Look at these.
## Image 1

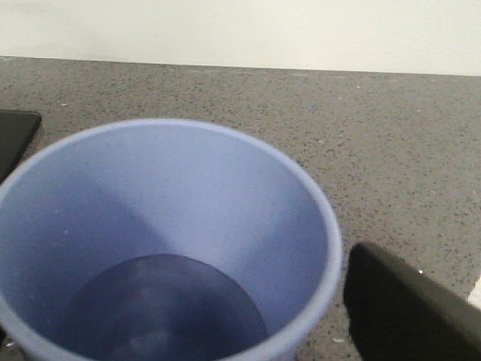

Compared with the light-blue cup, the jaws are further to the right in the image.
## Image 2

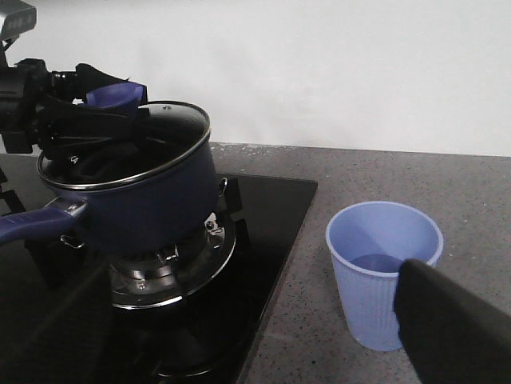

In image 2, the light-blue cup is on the right.
